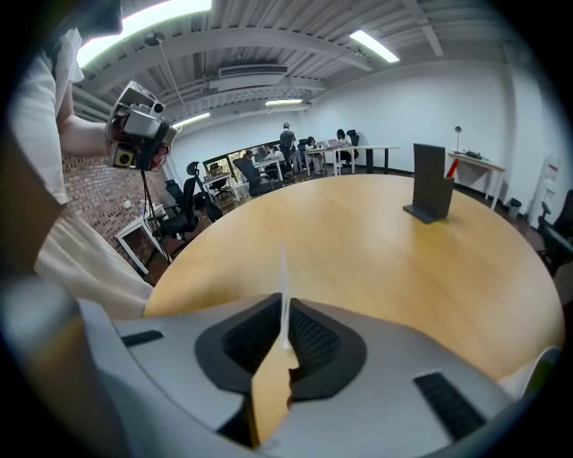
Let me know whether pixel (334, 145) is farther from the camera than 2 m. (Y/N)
Y
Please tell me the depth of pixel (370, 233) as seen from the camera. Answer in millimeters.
Around 237 mm.
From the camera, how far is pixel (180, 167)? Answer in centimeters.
Roughly 388.6 cm.
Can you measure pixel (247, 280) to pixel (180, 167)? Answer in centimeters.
Somewhere around 569.1 cm.
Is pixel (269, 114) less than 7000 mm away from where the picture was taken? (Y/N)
Y
